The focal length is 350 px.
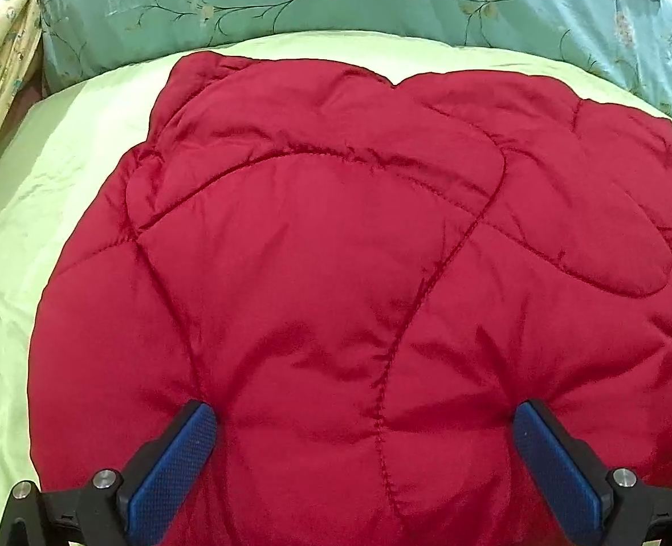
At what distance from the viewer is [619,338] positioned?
0.091 metres

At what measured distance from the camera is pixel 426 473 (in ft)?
0.280

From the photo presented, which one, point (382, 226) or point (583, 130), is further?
point (583, 130)

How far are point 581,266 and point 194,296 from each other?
138mm

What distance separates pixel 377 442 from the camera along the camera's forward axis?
9.0 centimetres

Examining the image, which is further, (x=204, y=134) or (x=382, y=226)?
(x=204, y=134)

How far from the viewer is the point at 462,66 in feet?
1.390

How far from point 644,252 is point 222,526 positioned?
193mm

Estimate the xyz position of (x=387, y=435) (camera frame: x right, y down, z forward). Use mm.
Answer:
(14, 46, 91)

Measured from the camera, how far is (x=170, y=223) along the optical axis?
4.91 inches

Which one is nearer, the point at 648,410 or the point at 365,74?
the point at 648,410

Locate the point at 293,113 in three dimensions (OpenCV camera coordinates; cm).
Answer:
(-2.2, -7.9, 16.1)

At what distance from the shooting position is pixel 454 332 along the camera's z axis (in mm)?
99

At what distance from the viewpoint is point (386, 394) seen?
3.69 inches

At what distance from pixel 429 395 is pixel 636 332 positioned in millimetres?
83

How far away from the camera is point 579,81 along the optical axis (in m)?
0.422
